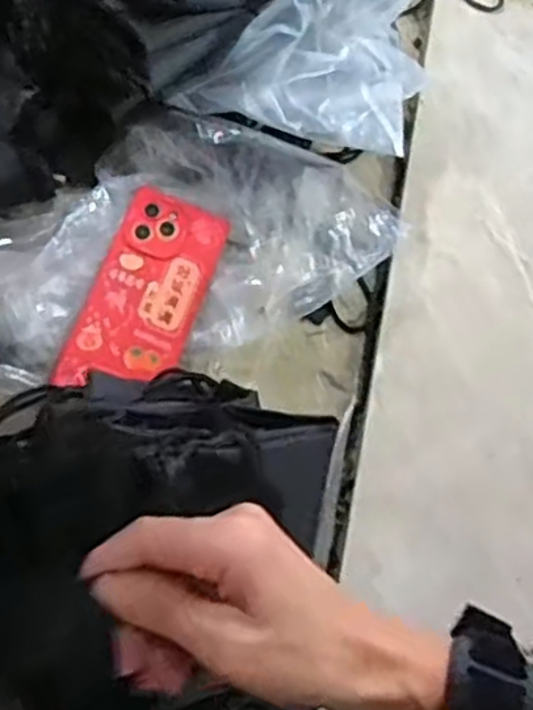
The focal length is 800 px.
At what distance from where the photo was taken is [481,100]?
69.3cm

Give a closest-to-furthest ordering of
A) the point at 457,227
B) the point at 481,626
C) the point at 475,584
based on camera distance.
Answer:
the point at 481,626 < the point at 475,584 < the point at 457,227

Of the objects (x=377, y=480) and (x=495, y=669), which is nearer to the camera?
(x=495, y=669)

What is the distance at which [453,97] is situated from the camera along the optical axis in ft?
2.241

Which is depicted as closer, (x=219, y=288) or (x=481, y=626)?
(x=481, y=626)

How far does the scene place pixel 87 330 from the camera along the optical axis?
0.557 metres

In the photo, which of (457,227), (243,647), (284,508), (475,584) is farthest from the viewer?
(457,227)

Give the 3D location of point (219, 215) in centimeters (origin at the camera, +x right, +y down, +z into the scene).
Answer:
(-3.5, -10.5, 60.0)

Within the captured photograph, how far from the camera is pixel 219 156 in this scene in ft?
1.988

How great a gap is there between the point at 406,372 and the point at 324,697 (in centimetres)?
28.4

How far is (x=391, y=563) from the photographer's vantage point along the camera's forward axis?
56.2 cm

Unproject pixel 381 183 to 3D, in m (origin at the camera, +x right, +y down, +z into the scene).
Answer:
(0.096, -0.144, 0.666)

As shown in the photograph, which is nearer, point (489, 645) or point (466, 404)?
point (489, 645)

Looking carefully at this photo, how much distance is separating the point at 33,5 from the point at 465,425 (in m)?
0.436

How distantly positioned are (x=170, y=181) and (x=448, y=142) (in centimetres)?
24.0

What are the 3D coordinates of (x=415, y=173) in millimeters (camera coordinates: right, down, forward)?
(121, -148, 653)

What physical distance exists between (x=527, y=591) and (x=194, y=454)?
28.6 cm

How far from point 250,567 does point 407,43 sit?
21.09 inches

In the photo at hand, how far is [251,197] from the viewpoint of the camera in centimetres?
61.9

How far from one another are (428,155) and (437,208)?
0.048m

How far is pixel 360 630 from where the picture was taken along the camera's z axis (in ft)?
1.211

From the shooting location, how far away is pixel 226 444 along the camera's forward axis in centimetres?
39.5

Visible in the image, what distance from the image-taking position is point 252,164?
2.016 ft
